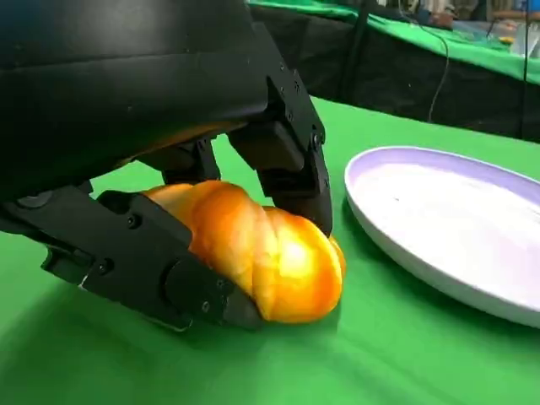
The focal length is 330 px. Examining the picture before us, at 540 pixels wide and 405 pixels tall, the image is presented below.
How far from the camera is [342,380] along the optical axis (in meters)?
0.131

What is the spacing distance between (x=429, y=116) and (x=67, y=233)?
958mm

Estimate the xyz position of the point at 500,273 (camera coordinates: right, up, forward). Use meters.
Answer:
(0.139, -0.043, 0.202)

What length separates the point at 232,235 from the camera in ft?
0.371

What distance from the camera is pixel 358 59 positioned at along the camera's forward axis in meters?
0.840

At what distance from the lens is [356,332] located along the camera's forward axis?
151 millimetres

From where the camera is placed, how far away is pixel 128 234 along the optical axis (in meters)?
0.083

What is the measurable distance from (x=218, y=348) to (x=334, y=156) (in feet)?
0.761

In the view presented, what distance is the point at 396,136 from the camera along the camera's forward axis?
1.343 ft

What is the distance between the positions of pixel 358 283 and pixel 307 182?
72 millimetres

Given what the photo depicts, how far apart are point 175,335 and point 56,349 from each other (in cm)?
4.4

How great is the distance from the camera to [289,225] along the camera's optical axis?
0.129 m

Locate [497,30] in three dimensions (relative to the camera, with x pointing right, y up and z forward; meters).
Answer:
(0.798, 0.623, 1.175)

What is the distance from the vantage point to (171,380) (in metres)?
0.121

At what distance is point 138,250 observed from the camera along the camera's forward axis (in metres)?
0.086

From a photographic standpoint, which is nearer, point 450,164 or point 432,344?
point 432,344

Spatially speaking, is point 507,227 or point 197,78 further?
point 507,227

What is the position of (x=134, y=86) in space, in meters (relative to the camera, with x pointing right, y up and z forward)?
(-0.026, 0.022, 0.062)

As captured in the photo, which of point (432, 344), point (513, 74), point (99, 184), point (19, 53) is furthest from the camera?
point (513, 74)

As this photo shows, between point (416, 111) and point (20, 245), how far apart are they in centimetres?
91.4

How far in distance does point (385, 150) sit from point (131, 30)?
0.258m

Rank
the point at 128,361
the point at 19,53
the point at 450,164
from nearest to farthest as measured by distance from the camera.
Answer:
1. the point at 19,53
2. the point at 128,361
3. the point at 450,164

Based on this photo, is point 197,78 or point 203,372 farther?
point 203,372
